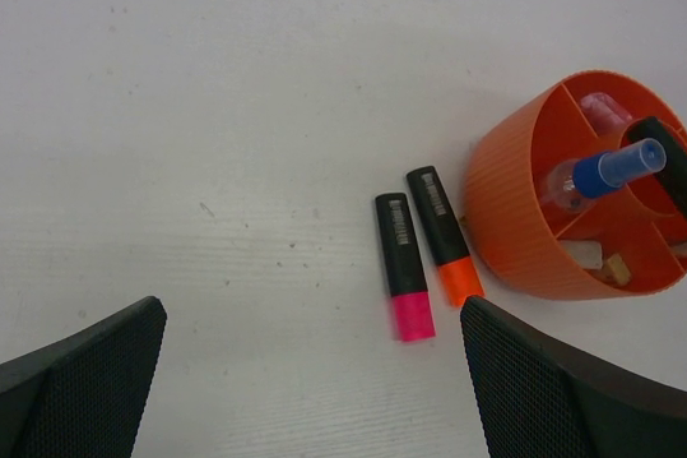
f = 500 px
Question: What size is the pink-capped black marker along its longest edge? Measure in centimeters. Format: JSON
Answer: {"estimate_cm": 10.4}

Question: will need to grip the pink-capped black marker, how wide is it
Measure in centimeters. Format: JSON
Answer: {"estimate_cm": 2.7}

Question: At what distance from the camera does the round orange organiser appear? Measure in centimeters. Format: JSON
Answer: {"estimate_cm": 31.1}

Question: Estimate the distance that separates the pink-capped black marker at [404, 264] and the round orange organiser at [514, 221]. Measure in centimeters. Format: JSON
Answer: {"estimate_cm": 7.8}

